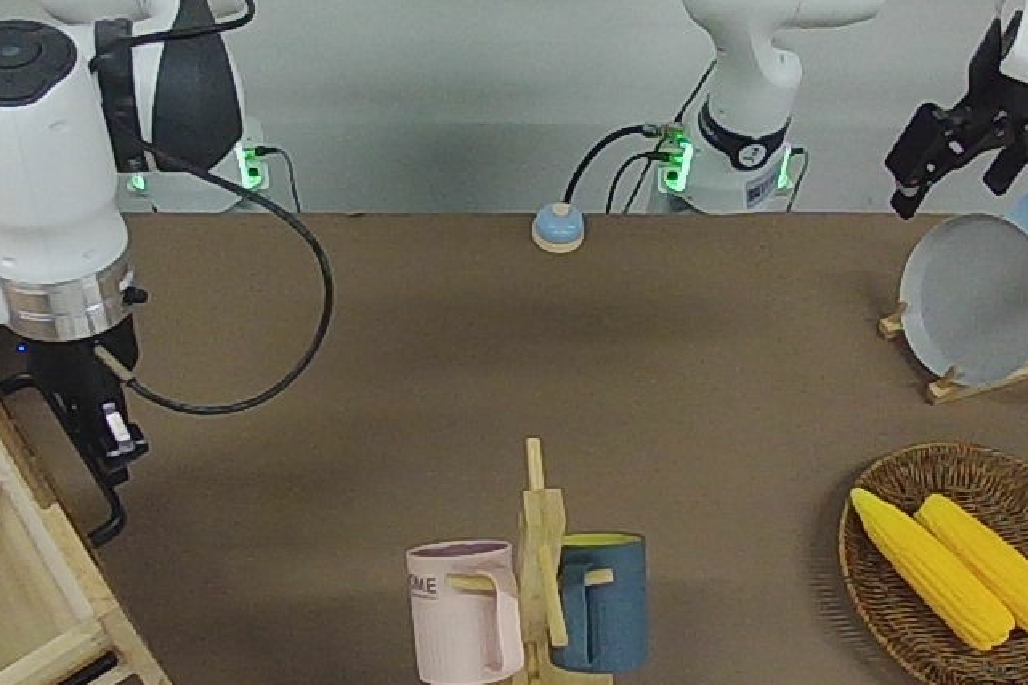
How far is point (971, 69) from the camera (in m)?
0.703
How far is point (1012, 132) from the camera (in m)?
0.733
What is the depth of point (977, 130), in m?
0.715
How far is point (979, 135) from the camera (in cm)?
72.2
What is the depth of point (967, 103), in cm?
70.6
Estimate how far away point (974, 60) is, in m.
0.698
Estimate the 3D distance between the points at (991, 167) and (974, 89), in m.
0.131
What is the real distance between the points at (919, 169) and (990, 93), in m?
0.067
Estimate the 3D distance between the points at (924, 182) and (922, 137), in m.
0.043
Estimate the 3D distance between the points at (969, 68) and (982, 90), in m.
0.024
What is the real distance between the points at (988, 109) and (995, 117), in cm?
1.1
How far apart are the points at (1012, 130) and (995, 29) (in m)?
0.092
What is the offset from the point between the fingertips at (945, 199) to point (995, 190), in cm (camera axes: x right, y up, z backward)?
4.4, 0.9, -0.6
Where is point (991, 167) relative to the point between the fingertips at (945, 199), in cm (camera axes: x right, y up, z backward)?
3.9, 2.7, -0.2
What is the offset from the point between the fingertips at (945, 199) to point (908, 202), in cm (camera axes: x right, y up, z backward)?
-4.3, -0.8, 3.0
